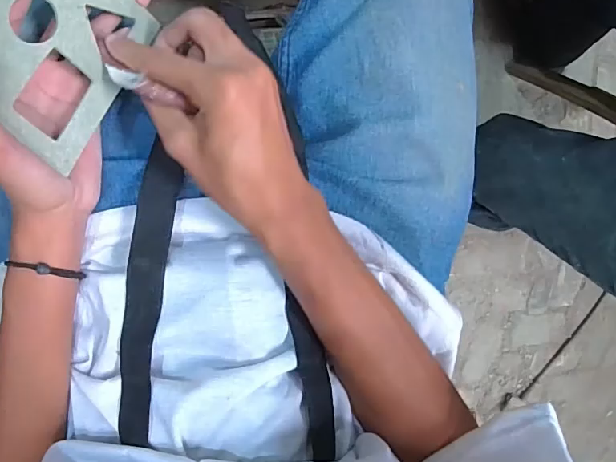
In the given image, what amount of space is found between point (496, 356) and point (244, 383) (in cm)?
110.4

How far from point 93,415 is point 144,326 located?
0.08 meters

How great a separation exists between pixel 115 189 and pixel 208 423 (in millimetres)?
158

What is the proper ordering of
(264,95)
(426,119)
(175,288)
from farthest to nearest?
(426,119), (175,288), (264,95)

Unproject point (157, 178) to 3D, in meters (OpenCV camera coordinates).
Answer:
(-0.090, -0.033, 0.288)

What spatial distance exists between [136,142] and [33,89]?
82 mm

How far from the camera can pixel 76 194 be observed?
0.25 meters

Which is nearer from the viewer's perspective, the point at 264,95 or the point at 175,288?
the point at 264,95

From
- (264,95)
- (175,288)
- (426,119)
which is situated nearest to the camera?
(264,95)

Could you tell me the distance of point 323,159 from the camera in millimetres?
324

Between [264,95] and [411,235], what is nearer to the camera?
[264,95]

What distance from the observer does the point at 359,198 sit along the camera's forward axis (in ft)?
1.06

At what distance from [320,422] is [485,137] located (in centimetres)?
39.3

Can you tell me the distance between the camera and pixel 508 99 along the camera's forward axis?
947 mm

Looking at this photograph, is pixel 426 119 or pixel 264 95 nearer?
pixel 264 95

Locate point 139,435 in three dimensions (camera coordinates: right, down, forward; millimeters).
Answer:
(-99, 124, 268)

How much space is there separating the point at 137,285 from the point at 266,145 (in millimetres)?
112

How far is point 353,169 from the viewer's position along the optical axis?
322 millimetres

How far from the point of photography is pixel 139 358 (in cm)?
26.9

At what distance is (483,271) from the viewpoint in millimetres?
1093

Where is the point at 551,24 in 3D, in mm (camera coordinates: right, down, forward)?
(462, -382, 776)

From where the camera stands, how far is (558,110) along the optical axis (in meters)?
0.97

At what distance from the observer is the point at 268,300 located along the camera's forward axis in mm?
300
